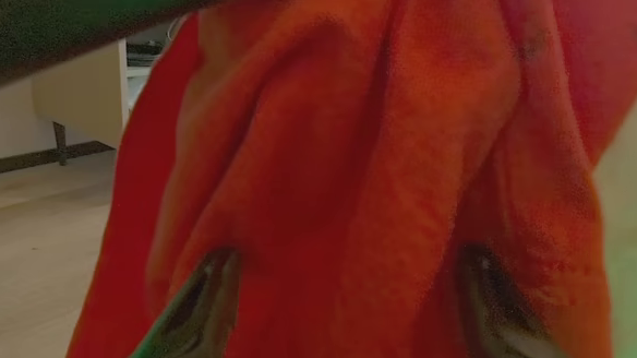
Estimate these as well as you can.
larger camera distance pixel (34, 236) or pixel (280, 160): Pixel (34, 236).
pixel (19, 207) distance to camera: 4.3 ft.
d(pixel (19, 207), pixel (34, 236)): 0.5 ft.
